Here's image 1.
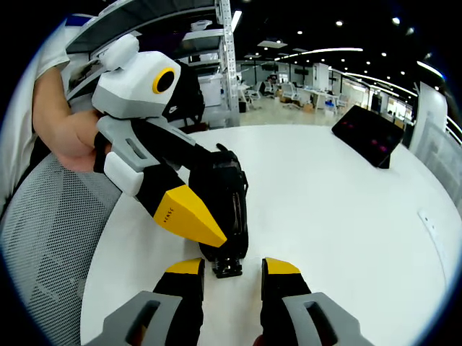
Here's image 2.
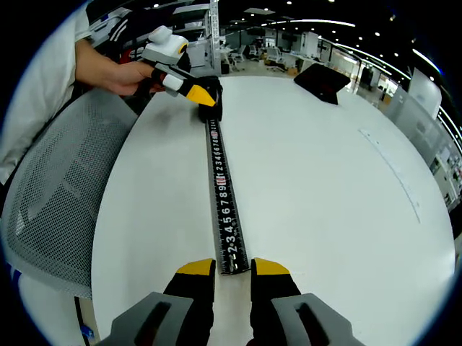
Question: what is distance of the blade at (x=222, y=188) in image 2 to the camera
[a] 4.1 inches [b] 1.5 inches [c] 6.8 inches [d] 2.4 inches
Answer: c

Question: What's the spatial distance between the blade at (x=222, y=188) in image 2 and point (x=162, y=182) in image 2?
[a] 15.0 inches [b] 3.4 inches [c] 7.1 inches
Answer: b

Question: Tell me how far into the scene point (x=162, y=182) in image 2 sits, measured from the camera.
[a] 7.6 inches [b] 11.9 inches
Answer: a

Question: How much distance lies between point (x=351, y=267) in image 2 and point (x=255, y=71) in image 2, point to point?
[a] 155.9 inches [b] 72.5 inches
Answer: a

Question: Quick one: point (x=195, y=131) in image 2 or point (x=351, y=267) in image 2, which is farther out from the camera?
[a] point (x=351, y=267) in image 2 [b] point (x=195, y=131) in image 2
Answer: b

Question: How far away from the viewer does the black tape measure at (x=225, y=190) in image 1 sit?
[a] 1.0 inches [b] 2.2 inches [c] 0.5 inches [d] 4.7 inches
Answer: d

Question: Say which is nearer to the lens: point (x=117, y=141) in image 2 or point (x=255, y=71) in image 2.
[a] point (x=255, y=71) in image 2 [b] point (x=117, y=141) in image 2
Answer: b

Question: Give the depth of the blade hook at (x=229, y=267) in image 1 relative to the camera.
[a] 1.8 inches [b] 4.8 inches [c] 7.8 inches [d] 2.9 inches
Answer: b

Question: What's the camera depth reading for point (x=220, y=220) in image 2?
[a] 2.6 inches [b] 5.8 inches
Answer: b

